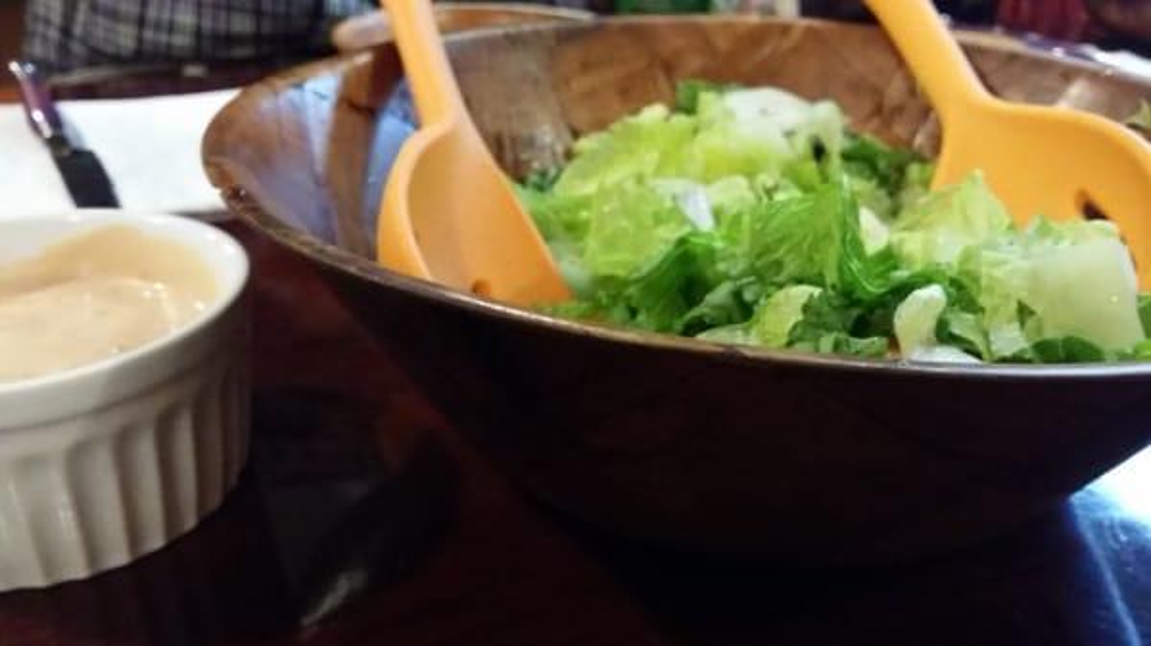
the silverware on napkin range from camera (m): 1.22
